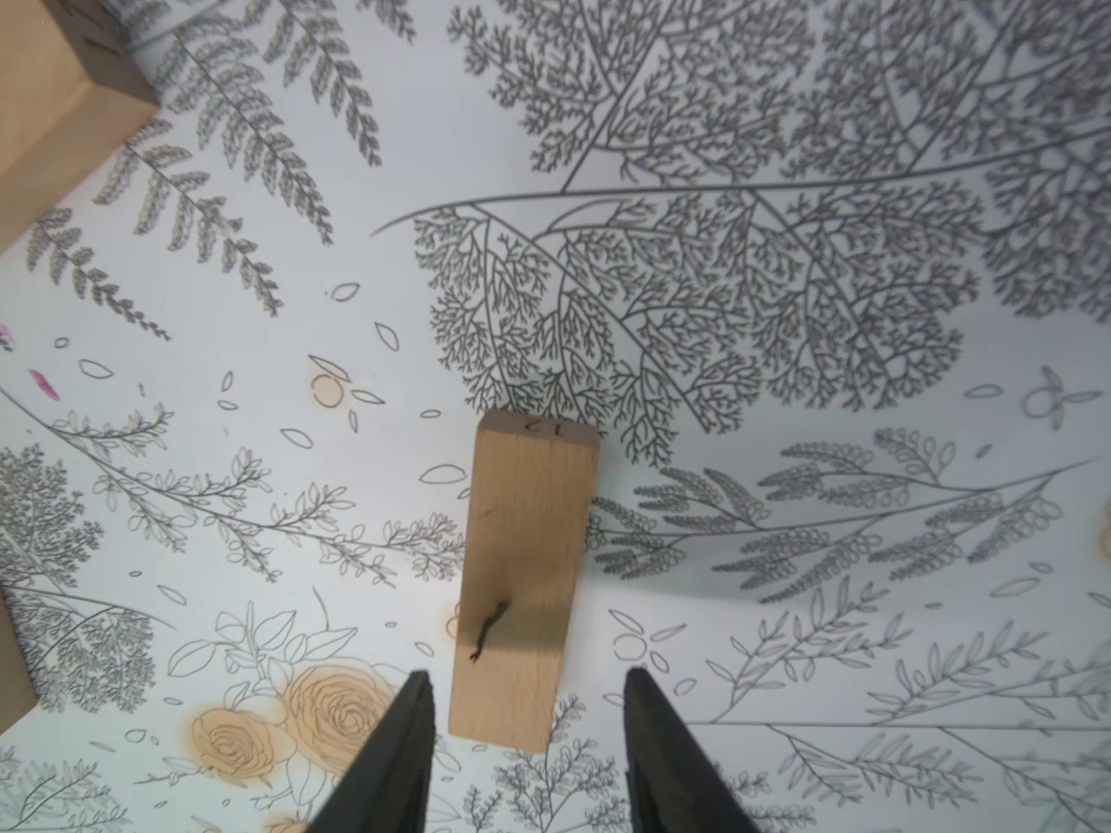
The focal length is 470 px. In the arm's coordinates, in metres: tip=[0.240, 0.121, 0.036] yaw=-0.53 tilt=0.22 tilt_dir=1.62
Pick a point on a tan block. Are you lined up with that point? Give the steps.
Tan block: at (5, 98)
Spot straight below the gripper: (531, 651)
Offset right in the image ≈ -0.096 m
Offset up in the image ≈ 0.104 m
Image right, in the arm's axes = (cos(yaw), sin(yaw)) = (cos(-0.53), sin(-0.53)) = (0.863, -0.506)
Image up, in the arm's axes = (-sin(yaw), cos(yaw)) = (0.506, 0.863)
Move = offset right × image right + offset up × image up = -0.096 × (0.863, -0.506) + 0.104 × (0.506, 0.863) = (-0.030, 0.138) m
Goal = tip + move = (0.240, 0.121) + (-0.030, 0.138) = (0.210, 0.259) m
Length of the move = √((-0.030)² + 0.138²) = 0.141 m
Lined up (within 0.02 m)? 0.141 ≥ 0.02, so no
